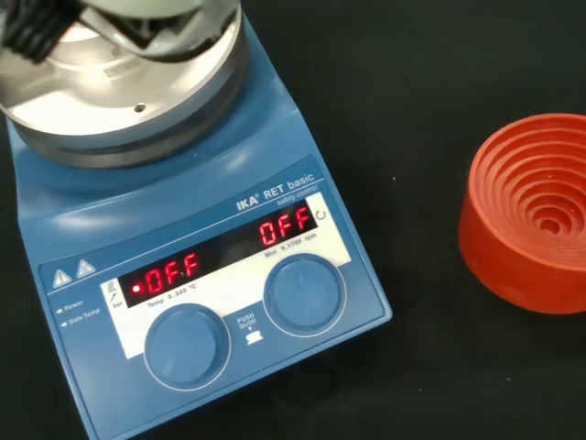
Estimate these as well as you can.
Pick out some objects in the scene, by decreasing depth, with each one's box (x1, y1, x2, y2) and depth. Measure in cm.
red round flask holder: [459, 114, 586, 314]; 29.1 cm
blue hotplate stirrer: [9, 24, 391, 440]; 28.3 cm

